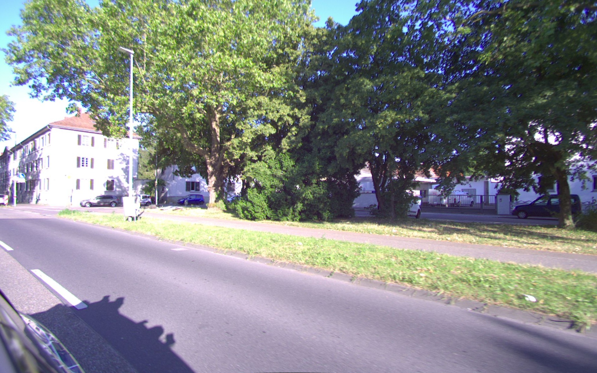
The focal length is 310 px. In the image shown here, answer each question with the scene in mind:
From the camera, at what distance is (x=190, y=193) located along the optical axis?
4888 cm

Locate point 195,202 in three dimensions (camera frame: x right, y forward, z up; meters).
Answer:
(-14.52, 45.88, -2.43)

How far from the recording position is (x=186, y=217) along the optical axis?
70.9ft

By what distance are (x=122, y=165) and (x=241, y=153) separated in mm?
34928

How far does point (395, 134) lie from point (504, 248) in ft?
21.7

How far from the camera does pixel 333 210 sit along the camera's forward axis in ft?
54.8

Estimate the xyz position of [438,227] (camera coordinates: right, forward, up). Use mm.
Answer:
(6501, 13909, -1858)

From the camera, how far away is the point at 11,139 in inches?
1366

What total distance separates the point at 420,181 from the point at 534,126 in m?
7.26

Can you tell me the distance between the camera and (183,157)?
26031 mm

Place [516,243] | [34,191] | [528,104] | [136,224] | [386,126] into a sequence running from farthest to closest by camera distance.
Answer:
[34,191] → [136,224] → [386,126] → [528,104] → [516,243]

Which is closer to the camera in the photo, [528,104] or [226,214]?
[528,104]

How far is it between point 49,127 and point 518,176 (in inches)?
1882

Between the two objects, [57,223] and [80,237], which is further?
[57,223]

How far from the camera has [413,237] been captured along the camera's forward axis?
11158 millimetres

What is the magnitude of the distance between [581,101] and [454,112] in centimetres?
369

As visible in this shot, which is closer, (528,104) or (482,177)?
(528,104)

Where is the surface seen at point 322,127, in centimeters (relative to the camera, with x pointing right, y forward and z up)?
(149, 1609, 293)

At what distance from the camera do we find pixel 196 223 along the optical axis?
1695 cm

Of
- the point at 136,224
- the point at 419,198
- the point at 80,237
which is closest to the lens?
the point at 80,237

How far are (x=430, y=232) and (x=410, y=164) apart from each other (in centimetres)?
520

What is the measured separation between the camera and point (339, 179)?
1774 centimetres

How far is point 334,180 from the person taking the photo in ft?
56.9
